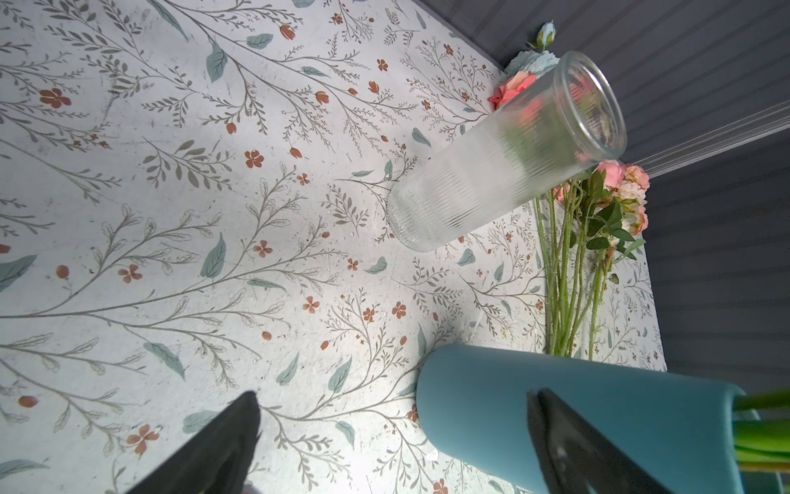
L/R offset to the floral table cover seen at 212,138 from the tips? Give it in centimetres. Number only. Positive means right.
-15.6
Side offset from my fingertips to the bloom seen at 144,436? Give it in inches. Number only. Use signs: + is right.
-6.5
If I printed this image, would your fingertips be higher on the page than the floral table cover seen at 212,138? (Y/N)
N.
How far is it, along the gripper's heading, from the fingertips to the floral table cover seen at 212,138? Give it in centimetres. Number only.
19.6
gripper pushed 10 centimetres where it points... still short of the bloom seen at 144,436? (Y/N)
N.
